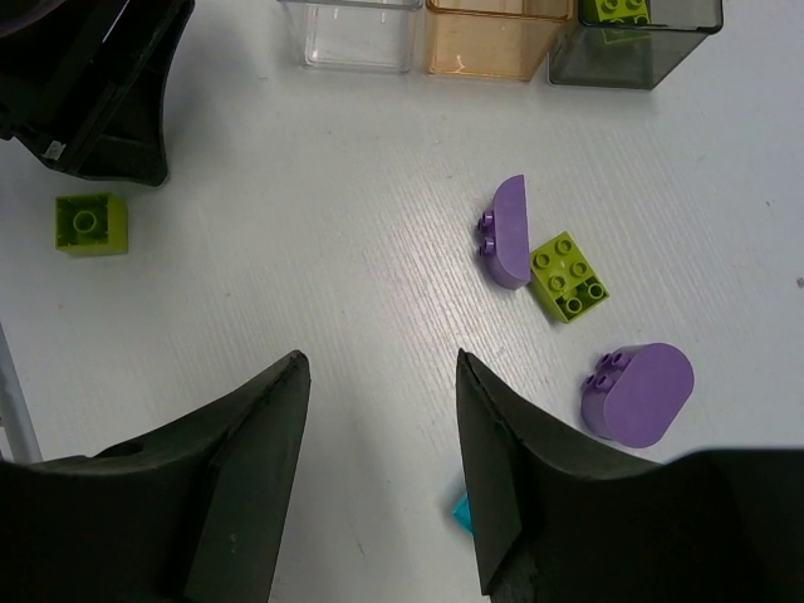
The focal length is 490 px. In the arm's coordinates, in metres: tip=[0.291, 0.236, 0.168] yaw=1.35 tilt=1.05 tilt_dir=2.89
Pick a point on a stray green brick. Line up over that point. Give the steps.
Stray green brick: pixel (565, 283)
Spot straight below the gripper: (379, 377)
Gap right in the image: about 0.110 m
Gap up in the image: about 0.055 m
Image right, in the arm's axes = (cos(yaw), sin(yaw)) = (cos(1.35), sin(1.35)) = (0.219, 0.976)
Image up, in the arm's axes = (-sin(yaw), cos(yaw)) = (-0.976, 0.219)
Move = gap right * image right + gap up * image up = 0.110 * (0.219, 0.976) + 0.055 * (-0.976, 0.219) = (-0.030, 0.119) m
Target = tip + move = (0.291, 0.236) + (-0.030, 0.119) = (0.261, 0.355) m
Length of the move = sqrt((-0.030)^2 + 0.119^2) = 0.123 m
Lined up before the move (within 0.02 m)? 0.123 >= 0.02, so no
